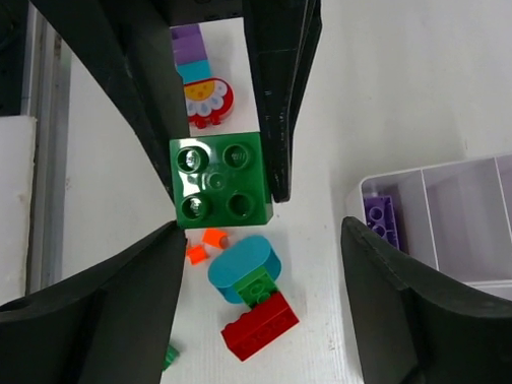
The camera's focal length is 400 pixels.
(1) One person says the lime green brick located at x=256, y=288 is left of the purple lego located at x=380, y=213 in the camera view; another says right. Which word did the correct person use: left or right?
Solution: left
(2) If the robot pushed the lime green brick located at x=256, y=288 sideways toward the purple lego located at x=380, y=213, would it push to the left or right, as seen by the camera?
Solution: right
